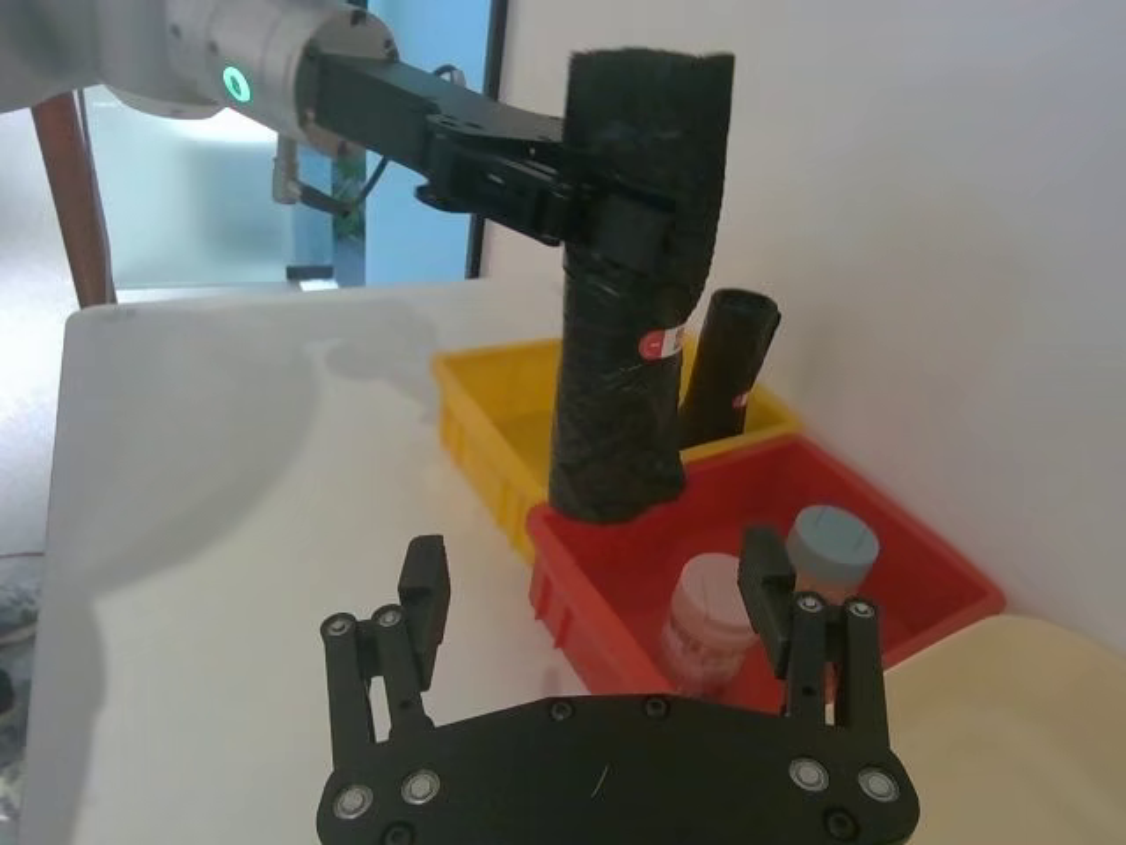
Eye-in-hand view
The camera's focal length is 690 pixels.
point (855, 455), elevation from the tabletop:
0.055m.
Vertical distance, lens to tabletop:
0.361m.
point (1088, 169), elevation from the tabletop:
0.276m.
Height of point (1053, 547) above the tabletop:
0.089m.
